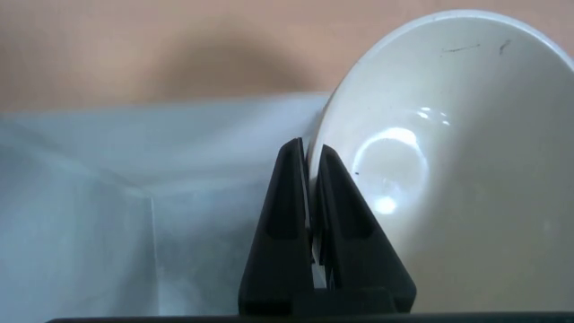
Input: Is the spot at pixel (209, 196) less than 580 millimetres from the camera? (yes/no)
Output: No
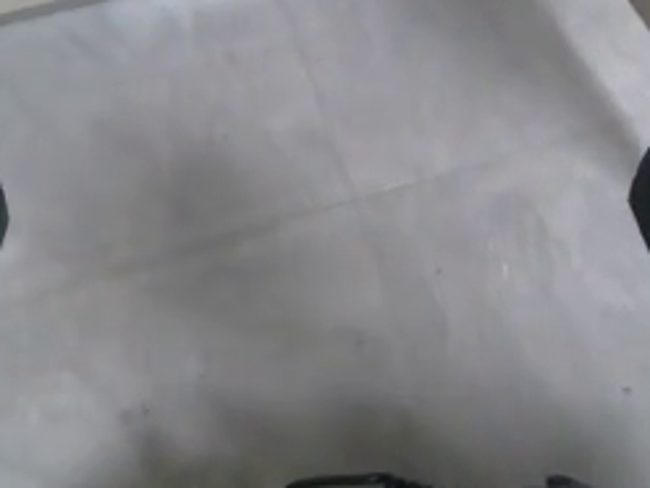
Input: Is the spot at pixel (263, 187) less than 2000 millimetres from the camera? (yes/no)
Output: Yes
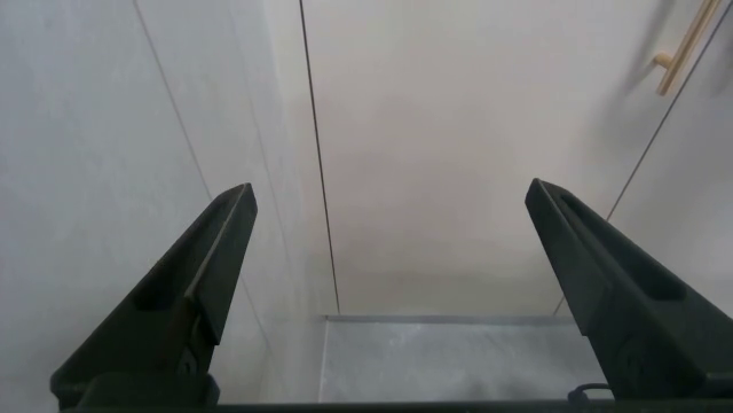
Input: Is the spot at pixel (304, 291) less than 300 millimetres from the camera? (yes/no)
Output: No
